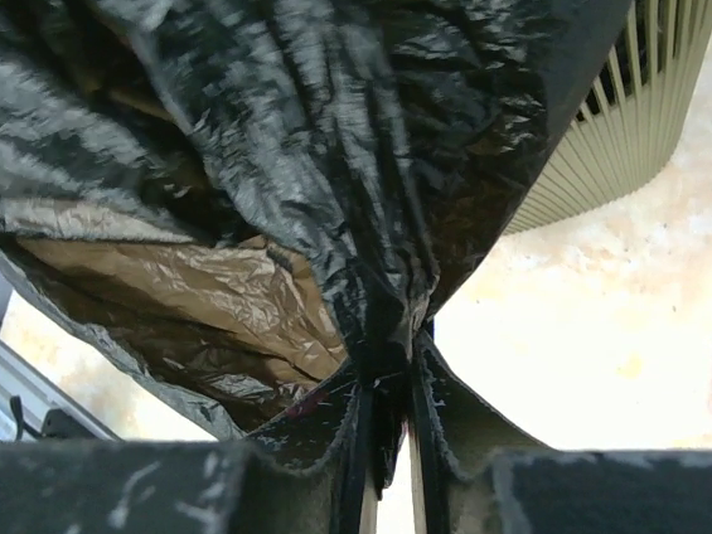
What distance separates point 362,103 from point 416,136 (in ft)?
0.04

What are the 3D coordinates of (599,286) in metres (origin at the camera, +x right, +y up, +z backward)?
(0.165, -0.013, -0.354)

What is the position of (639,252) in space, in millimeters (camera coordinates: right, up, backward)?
(188, 10, -343)

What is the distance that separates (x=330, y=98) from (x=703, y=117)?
32.5cm

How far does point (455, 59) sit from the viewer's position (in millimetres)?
105

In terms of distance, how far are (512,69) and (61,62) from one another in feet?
0.34

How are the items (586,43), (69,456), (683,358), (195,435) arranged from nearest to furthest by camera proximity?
(69,456) < (586,43) < (683,358) < (195,435)

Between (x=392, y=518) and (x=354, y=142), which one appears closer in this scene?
(x=354, y=142)

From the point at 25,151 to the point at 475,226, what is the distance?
107 mm

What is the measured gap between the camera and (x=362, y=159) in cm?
10.7

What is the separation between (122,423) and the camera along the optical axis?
1.934 feet

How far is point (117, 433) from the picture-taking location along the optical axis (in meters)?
0.59

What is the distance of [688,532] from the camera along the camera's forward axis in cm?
2.9

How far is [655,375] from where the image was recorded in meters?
0.33

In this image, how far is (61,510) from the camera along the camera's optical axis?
0.108 ft

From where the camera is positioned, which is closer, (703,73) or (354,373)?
(354,373)

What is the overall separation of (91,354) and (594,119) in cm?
59.4

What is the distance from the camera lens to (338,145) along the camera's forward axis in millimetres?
108

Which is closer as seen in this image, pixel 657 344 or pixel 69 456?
pixel 69 456

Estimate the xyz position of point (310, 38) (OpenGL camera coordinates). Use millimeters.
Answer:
(-8, 43, -104)

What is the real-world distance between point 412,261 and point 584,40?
55mm

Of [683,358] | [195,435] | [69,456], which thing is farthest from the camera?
[195,435]

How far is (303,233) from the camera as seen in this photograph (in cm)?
11.0
